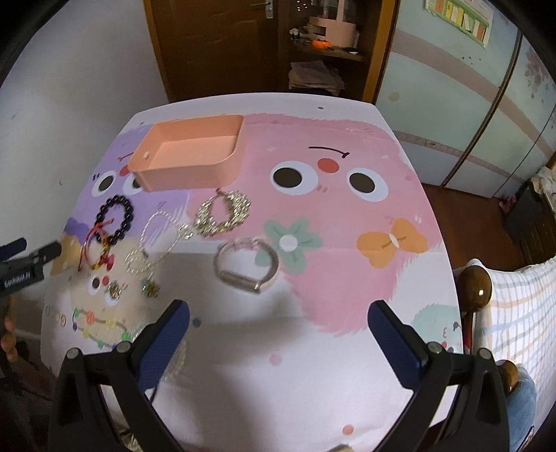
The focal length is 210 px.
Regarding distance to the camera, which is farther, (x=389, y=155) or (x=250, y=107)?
(x=250, y=107)

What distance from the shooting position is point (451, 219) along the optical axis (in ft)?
3.568

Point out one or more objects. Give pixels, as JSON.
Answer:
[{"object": "flower-bead necklace", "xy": [99, 325]}, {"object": "smart band", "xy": [248, 266]}]

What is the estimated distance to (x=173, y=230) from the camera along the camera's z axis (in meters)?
0.253

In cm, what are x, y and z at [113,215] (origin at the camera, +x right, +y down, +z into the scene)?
(-26.6, -3.9, 26.5)

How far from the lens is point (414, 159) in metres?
1.009

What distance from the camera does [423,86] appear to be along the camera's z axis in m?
0.599

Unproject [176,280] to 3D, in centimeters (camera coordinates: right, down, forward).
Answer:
(-11.8, 4.7, 22.2)

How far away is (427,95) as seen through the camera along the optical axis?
63.6 cm

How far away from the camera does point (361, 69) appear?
0.651m

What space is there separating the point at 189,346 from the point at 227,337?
0.044 m

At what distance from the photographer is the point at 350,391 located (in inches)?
6.62

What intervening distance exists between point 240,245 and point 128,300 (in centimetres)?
16.2

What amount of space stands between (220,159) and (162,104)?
4.767 feet

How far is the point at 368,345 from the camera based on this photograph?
0.191m

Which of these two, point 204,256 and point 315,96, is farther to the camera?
point 315,96

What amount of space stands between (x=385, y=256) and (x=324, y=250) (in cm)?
7.9
